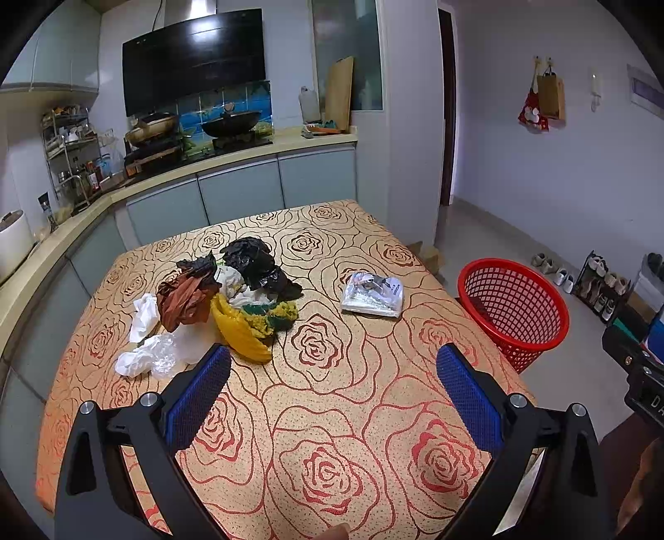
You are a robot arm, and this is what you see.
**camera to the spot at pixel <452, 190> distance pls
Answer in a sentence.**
The distance between the lens and the spot at pixel <452, 190> is 2307 millimeters.

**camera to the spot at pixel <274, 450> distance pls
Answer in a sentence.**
The spot at pixel <274, 450> has a depth from the camera of 182 millimeters.

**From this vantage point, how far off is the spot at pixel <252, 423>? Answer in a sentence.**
The range from the camera to the spot at pixel <252, 423> is 203 millimeters.

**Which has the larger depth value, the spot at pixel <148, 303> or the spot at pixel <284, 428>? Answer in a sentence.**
Of the spot at pixel <148, 303> and the spot at pixel <284, 428>, the one with the larger depth is the spot at pixel <148, 303>.

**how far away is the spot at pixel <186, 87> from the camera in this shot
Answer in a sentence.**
The spot at pixel <186, 87> is at a depth of 966 millimeters.

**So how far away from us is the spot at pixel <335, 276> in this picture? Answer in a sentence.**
The photo places the spot at pixel <335, 276> at a depth of 379 millimeters.

